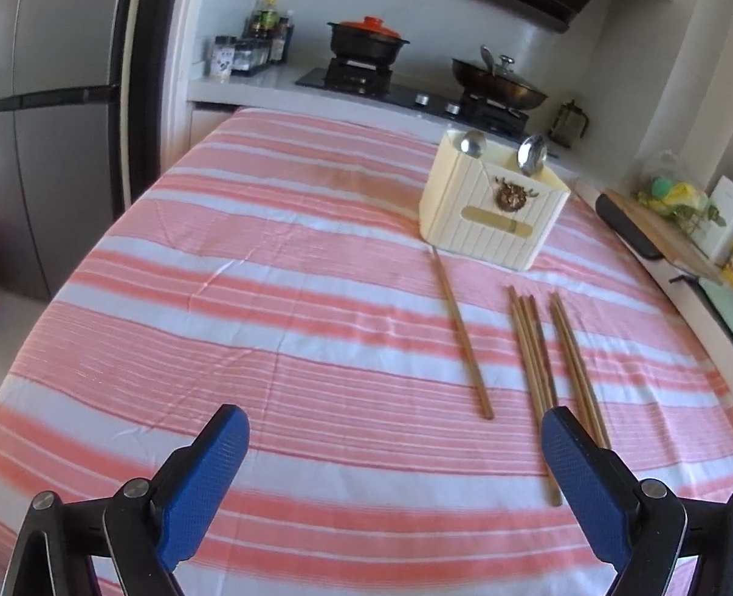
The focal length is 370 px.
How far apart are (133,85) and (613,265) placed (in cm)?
107.7

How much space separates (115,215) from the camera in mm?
848

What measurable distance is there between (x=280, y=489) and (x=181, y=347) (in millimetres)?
131

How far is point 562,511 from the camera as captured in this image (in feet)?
0.70

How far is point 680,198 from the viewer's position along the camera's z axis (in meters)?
0.75

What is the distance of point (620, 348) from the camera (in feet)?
1.28

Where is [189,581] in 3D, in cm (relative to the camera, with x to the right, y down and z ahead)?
(-9.7, 14.8, 14.0)

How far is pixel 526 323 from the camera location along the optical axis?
375 mm

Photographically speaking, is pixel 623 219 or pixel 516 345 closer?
pixel 516 345

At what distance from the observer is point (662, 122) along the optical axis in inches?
31.29

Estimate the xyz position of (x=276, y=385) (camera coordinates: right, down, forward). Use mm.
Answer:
(-64, 62, 255)

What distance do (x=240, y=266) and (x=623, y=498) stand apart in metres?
0.34

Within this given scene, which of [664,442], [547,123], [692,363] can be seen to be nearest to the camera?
[664,442]

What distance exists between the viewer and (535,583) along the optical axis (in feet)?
0.56

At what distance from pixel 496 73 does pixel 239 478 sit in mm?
1064

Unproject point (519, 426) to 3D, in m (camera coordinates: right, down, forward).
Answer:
(0.122, 0.103, 0.272)

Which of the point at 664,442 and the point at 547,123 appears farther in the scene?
the point at 547,123

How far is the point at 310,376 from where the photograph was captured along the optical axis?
0.27 meters

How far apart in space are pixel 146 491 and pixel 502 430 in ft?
0.86

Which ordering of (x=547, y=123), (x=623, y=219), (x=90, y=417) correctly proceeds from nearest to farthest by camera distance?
(x=90, y=417)
(x=623, y=219)
(x=547, y=123)

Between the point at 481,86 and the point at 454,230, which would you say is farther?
the point at 481,86

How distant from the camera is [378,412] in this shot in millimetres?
259

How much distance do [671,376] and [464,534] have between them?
390mm
